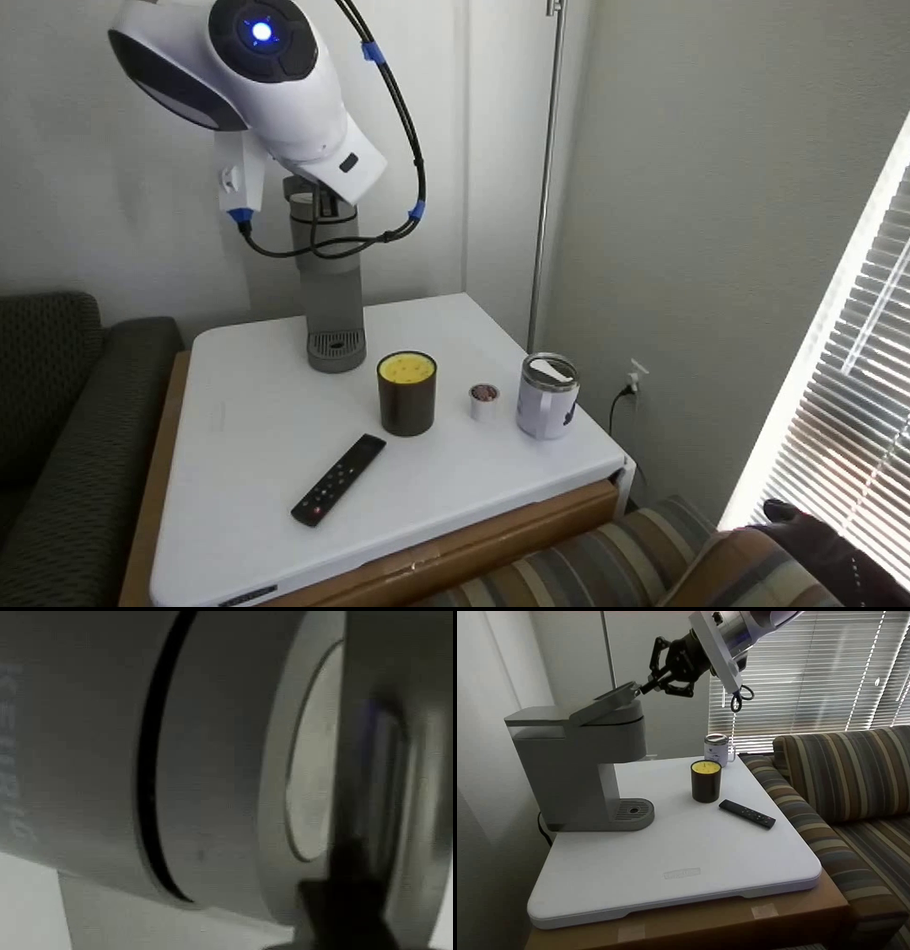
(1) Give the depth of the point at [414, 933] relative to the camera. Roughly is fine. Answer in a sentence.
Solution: Along the camera's viewing axis, the point at [414, 933] is 16 centimetres out.
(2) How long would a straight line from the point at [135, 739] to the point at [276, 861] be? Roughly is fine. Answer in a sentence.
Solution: The vector from the point at [135, 739] to the point at [276, 861] has a length of 5 centimetres.
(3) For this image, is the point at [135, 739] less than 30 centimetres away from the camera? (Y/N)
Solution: Y.
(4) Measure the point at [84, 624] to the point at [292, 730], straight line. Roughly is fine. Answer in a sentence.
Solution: Between the point at [84, 624] and the point at [292, 730], the distance is 6 centimetres.
